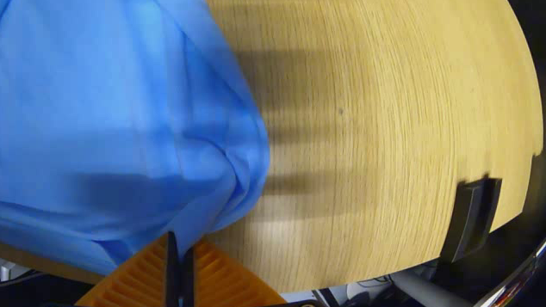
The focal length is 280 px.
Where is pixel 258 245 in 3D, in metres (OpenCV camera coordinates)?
(-0.005, 0.066, 0.168)

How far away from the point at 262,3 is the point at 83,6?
0.13m

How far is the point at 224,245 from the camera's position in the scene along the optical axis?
0.16 m

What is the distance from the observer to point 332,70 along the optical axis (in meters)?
0.17

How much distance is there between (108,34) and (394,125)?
0.679 feet

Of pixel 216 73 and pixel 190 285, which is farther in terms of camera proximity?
pixel 216 73

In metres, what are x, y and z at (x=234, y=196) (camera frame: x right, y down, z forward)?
(-0.021, 0.028, 0.154)

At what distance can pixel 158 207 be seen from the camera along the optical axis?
0.488 ft

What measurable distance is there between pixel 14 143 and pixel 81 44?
9.6 centimetres

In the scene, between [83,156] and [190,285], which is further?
[83,156]

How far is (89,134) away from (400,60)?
0.22m

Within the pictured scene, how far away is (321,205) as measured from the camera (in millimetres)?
173

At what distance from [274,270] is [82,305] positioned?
0.12 metres

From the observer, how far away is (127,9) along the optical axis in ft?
0.48

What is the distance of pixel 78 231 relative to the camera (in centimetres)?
13.6

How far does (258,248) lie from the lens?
0.552 feet

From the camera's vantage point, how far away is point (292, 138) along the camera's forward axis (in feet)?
0.55

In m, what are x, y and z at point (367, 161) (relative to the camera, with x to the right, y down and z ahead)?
(0.063, 0.007, 0.177)

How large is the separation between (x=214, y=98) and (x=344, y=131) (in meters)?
0.09

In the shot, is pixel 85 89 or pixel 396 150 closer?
pixel 85 89

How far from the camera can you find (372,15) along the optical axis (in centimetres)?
17.9
